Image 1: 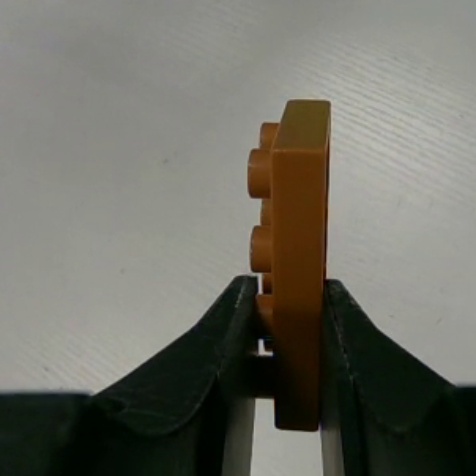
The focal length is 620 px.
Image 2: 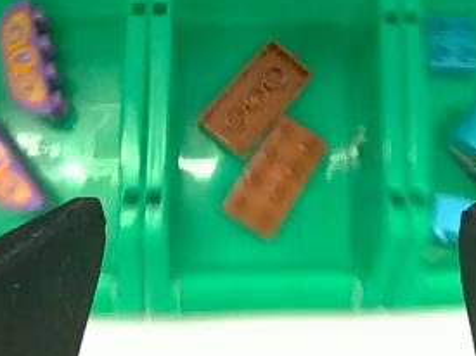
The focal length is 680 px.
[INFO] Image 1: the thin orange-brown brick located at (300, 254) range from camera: 11.4cm
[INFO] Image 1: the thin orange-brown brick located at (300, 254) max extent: 6.8cm
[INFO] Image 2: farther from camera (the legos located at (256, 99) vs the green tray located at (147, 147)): the legos
